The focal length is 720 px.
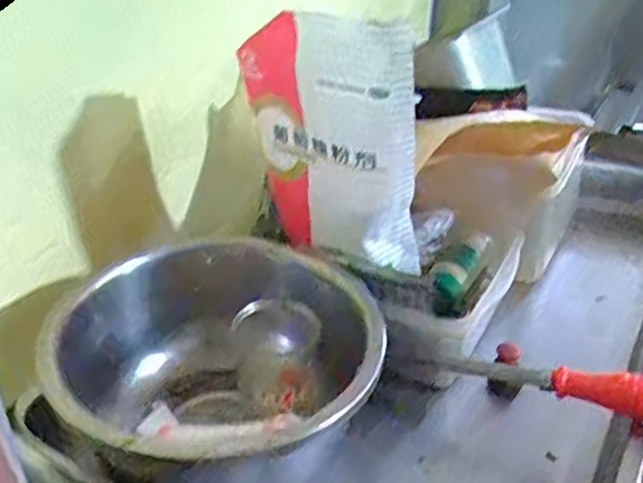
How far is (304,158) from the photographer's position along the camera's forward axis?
54.4cm

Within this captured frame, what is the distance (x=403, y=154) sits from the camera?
493mm

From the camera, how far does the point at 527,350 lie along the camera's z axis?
0.73 meters

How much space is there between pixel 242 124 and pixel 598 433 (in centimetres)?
40.8

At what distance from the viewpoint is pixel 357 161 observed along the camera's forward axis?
0.50 metres

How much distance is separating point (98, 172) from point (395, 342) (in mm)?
291

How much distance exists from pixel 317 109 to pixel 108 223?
0.765ft

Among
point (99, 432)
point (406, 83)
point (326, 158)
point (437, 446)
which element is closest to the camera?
point (99, 432)

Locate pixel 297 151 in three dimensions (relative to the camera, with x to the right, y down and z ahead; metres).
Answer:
(-0.018, -0.068, 0.546)

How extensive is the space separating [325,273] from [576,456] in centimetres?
21.8

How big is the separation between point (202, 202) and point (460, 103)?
275 millimetres

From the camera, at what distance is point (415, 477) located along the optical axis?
1.983ft

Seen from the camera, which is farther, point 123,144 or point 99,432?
point 123,144

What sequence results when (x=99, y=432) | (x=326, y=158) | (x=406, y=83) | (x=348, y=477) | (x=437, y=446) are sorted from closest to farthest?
(x=99, y=432)
(x=406, y=83)
(x=326, y=158)
(x=437, y=446)
(x=348, y=477)

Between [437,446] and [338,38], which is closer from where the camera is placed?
[338,38]

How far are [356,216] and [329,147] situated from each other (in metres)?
0.06

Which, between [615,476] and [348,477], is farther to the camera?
[348,477]

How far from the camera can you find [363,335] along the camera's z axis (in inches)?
20.02

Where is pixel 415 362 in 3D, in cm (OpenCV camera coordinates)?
(7.3, 9.4, 56.1)

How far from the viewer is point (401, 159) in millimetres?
495

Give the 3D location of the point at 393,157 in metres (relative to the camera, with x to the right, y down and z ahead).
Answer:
(0.049, -0.057, 0.491)

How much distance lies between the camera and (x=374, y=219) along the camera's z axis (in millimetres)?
526

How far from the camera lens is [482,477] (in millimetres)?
567
